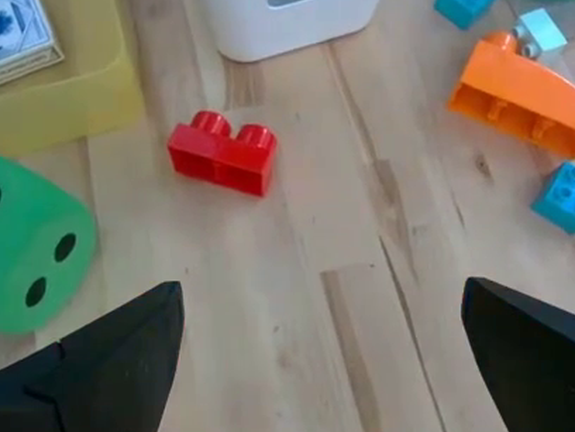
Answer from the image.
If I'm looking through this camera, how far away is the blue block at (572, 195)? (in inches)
11.1

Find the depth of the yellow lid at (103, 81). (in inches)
10.6

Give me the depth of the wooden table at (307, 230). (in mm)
297

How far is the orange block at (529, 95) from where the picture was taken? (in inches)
11.6

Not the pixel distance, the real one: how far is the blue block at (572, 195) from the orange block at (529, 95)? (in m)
0.069

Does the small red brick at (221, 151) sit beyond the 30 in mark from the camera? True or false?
false

